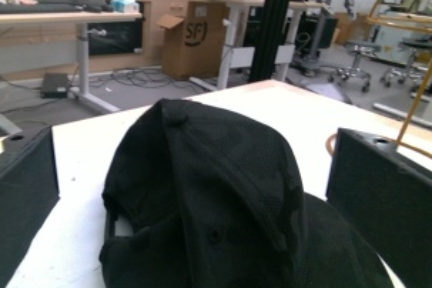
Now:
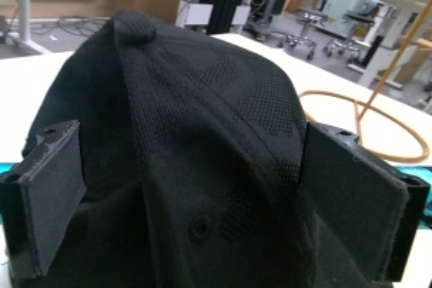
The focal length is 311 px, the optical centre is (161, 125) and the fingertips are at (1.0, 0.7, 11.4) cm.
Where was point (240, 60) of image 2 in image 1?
[244, 130]
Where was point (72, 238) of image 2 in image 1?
[138, 249]
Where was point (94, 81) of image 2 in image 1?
[149, 142]
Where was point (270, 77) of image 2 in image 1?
[264, 140]
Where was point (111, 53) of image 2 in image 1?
[161, 127]
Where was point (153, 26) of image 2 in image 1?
[185, 113]
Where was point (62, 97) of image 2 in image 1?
[126, 154]
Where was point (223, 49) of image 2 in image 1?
[232, 122]
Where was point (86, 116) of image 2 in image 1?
[144, 167]
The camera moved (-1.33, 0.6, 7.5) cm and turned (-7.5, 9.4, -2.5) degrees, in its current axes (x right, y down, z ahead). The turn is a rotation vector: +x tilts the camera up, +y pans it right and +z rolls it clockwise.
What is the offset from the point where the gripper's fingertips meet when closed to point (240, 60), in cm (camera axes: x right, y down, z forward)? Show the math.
Same point in image 1: (244, 130)
Lens distortion: small
With the camera's turn undone = (244, 130) rotated by (7.5, -9.4, 2.5) degrees = (192, 92)
Disparity in x = 192 - 240 = -48 px
Pixels from centre = 192 - 161 = 31 px
Depth = (focal length × move right - pixels from centre × move ahead) / disparity = (311 × (-1.33) - 31 × 7.5) / (-48) = (-413.63 - 232.5) / (-48) = -646.13 / (-48) = 13.5 cm
Right of the camera = (x - centre x) × depth / focal length = (240 - 161) × 13.5 / 311 = 3.4 cm
Down from the camera = (y - centre y) × depth / focal length = (60 - 125) × 13.5 / 311 = -2.8 cm
From the fingertips = (right, down, depth) - fingertips = (3.4, -2.8, 13.5) - (1.0, 0.7, 11.4) = (2.4, -3.5, 2.1) cm
Is that point where the fingertips would close? no
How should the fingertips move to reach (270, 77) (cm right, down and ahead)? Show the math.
Same point in image 1: (264, 140)
Lens distortion: small
With the camera's turn undone = (264, 140) rotated by (7.5, -9.4, 2.5) degrees = (210, 103)
Disparity in x = 210 - 270 = -60 px
Pixels from centre = 210 - 161 = 49 px
Depth = (focal length × move right - pixels from centre × move ahead) / disparity = (311 × (-1.33) - 49 × 7.5) / (-60) = (-413.63 - 367.5) / (-60) = -781.13 / (-60) = 13.0 cm
Right of the camera = (x - centre x) × depth / focal length = (270 - 161) × 13.0 / 311 = 4.6 cm
Down from the camera = (y - centre y) × depth / focal length = (77 - 125) × 13.0 / 311 = -2.0 cm
From the fingertips = (right, down, depth) - fingertips = (4.6, -2.0, 13.0) - (1.0, 0.7, 11.4) = (3.6, -2.7, 1.6) cm
Is that point where the fingertips would close? no
